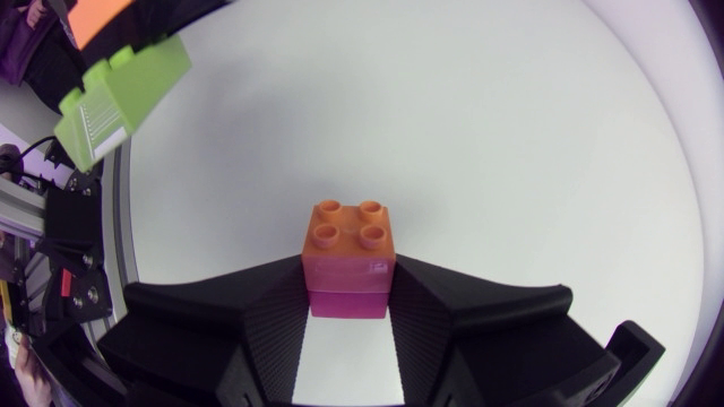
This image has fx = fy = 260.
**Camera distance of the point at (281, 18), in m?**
The point at (281, 18) sits about 0.239 metres away.

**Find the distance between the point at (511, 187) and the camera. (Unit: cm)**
Depth: 16.7 centimetres.

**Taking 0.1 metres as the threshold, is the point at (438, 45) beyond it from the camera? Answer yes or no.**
Yes.

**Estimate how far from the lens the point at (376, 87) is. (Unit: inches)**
Around 7.8 inches.

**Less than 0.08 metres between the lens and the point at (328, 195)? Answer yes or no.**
No.

